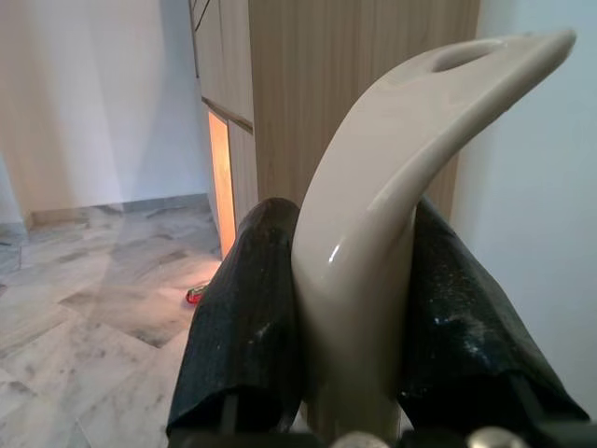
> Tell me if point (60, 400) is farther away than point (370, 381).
Yes.
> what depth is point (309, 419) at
6.4 cm.
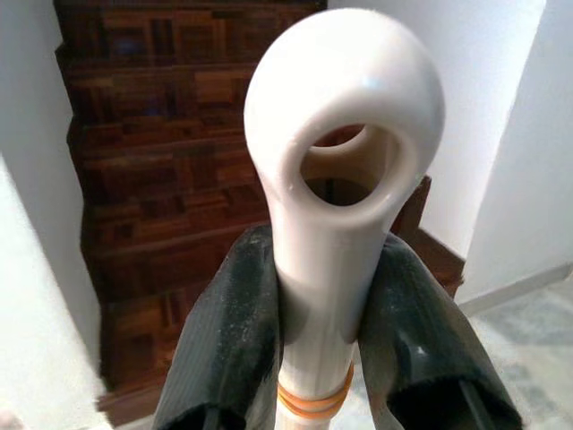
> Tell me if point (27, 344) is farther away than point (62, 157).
No.
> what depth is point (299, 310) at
7.4 cm.
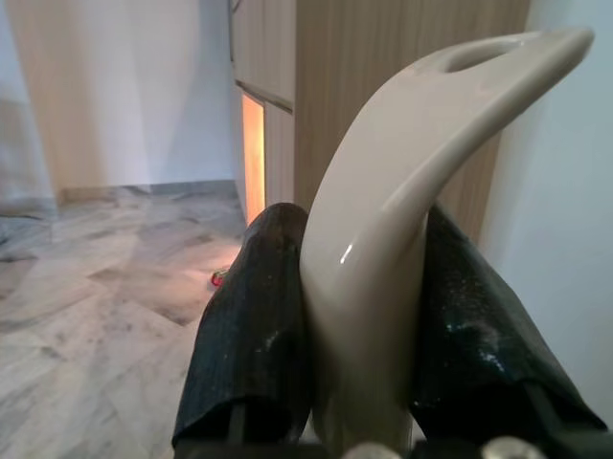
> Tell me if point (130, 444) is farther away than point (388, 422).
Yes.
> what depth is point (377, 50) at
66.1 cm.
